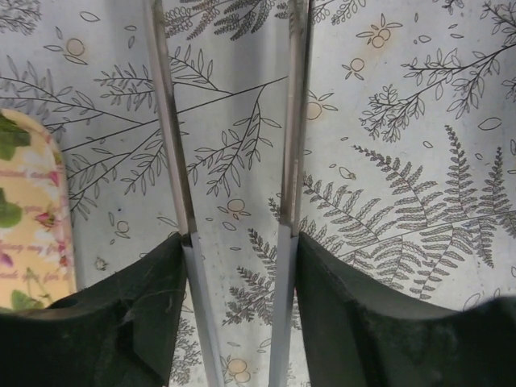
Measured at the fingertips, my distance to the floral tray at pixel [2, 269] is 12 centimeters.
